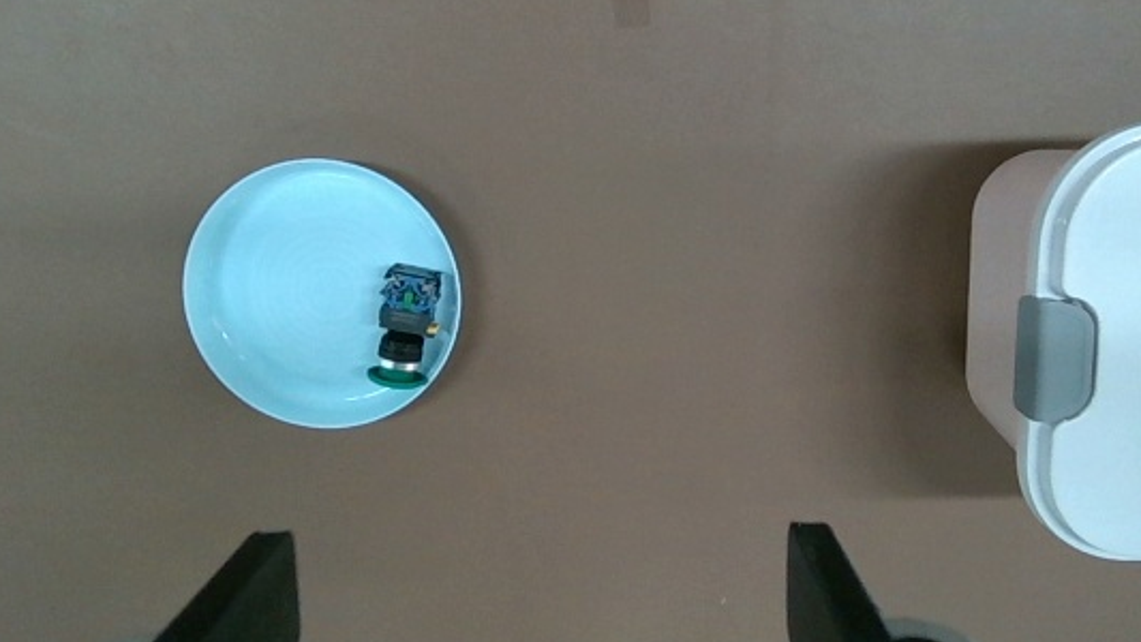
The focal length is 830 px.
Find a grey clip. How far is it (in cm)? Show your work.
Pixel: (1052, 356)
Edges: (1051, 424), (1058, 298)
Span in the image = √((1058 - 1051)² + (424 - 298)²) = 126 px
True span ≈ 6.6 cm
Depth = focal length × true span / span in the image = 830 × 6.6 / 126 = 43.5 cm
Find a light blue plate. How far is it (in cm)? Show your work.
Pixel: (283, 294)
Edges: (183, 294), (459, 294)
Span in the image = 459 - 183 = 276 px
True span ≈ 18.4 cm
Depth = focal length × true span / span in the image = 830 × 18.4 / 276 = 55.3 cm
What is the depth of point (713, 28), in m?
0.54
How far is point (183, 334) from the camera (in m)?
0.57
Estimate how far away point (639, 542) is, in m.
0.60
